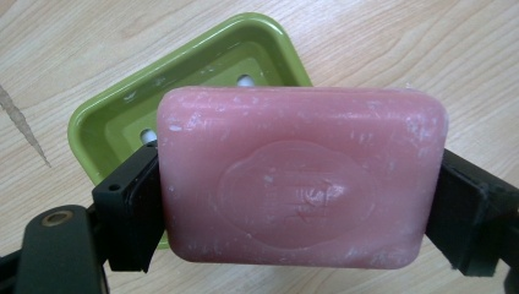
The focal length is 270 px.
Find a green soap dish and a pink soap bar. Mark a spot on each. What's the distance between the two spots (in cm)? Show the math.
Green soap dish: pixel (244, 48), depth ≈ 15.4 cm
Pink soap bar: pixel (300, 167), depth ≈ 6.4 cm
Difference across the image ≈ 6.5 cm
Depth difference = 15.4 − 6.4 = 9.0 cm
Straight-line distance = √(difference across the image² + depth difference²) = √(6.5² + 9.0²) = 11.1 cm
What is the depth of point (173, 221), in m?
0.07
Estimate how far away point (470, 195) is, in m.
0.06
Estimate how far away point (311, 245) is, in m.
0.07
